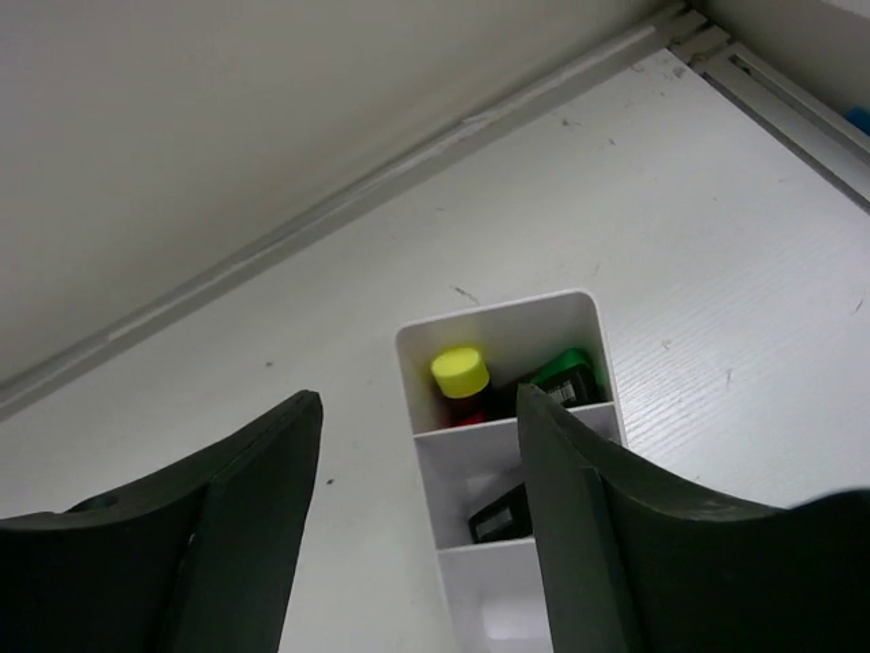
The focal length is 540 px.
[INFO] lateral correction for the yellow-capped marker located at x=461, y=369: Right.
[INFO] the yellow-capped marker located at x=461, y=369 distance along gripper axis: 7.4 centimetres.
